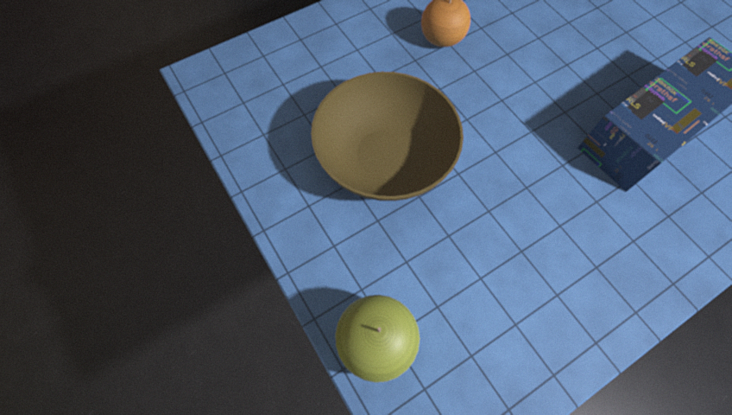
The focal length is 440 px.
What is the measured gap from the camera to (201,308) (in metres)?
1.171

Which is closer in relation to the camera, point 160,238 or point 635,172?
point 635,172

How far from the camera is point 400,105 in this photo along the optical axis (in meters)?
0.528

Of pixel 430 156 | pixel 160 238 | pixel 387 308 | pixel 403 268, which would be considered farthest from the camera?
pixel 160 238

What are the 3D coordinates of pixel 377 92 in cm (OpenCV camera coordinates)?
(1.4, -13.8, 52.3)

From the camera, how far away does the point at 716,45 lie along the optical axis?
51.2 cm

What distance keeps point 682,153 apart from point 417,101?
32.5 centimetres

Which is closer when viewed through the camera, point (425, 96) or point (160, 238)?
point (425, 96)

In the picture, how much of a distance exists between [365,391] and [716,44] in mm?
558

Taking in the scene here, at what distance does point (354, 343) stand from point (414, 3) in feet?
1.607

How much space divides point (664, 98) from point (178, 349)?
45.06 inches

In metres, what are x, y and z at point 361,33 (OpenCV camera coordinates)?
(-0.007, -0.239, 0.601)

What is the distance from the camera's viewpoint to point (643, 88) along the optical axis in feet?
1.588

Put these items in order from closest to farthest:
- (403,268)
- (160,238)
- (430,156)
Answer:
(403,268) < (430,156) < (160,238)

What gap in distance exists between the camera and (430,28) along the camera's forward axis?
556 mm

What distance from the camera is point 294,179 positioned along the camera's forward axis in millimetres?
504

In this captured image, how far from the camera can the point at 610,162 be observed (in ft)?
1.630

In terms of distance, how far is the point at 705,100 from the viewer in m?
0.478

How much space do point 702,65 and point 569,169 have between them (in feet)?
0.615

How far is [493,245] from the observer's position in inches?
18.64

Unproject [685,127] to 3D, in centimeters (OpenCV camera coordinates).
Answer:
(33.8, -8.4, 46.3)

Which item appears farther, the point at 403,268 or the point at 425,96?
the point at 425,96

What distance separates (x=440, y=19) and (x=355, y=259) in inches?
12.51
